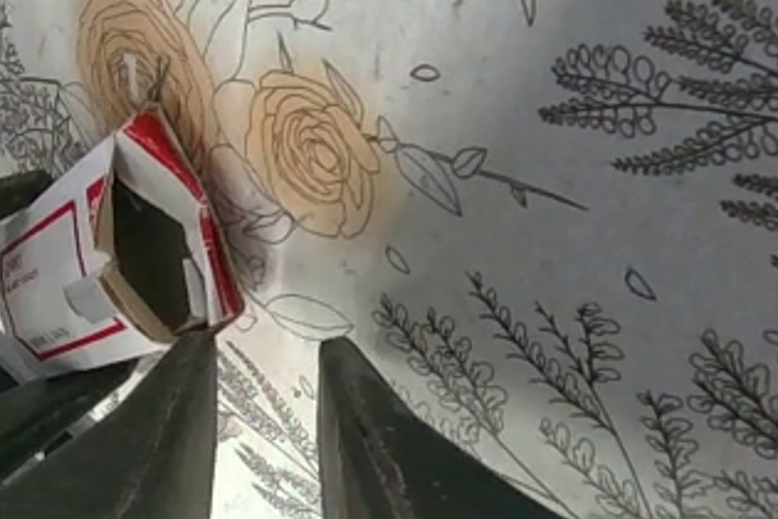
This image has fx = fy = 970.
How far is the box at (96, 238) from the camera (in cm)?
17.2
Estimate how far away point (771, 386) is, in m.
0.10
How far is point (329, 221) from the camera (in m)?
0.15
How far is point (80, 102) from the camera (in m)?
0.19
